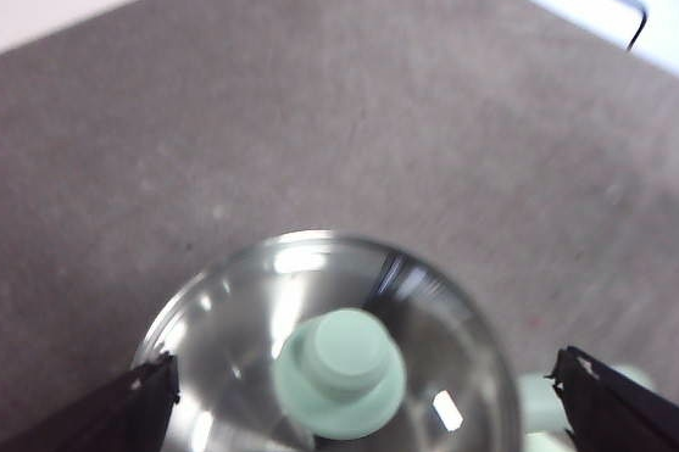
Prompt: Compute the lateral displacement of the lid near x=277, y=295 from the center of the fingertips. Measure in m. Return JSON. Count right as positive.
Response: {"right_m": -0.043}

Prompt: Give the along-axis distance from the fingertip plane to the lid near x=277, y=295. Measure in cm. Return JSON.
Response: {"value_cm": 12.4}

